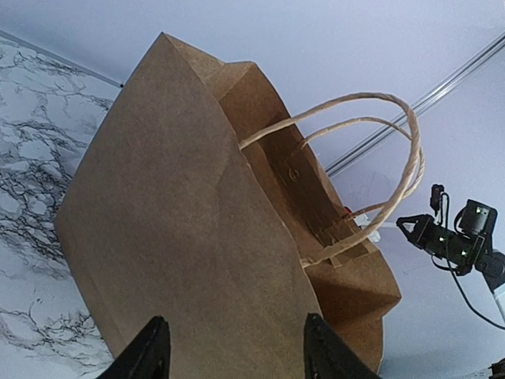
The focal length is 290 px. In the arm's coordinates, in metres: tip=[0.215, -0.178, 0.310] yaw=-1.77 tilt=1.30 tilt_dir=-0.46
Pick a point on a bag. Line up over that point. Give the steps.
Bag: pixel (185, 228)
Spot straight below the gripper: (63, 359)
Offset right in the picture ~ 0.010 m
Offset up in the picture ~ 0.077 m
Picture right, in the arm's axes = (cos(yaw), sin(yaw)) = (cos(-1.77), sin(-1.77)) = (-0.198, -0.980)
Picture up, in the arm's axes = (-sin(yaw), cos(yaw)) = (0.980, -0.198)
Move = offset right * picture right + offset up * picture up = 0.010 * (-0.198, -0.980) + 0.077 * (0.980, -0.198) = (0.073, -0.025) m
New position = tip + move = (0.215, -0.178) + (0.073, -0.025) = (0.288, -0.203) m
Distance to move = sqrt(0.073**2 + (-0.025)**2) = 0.077 m
Already lined up (within 0.02 m)? 0.077 >= 0.02, so no
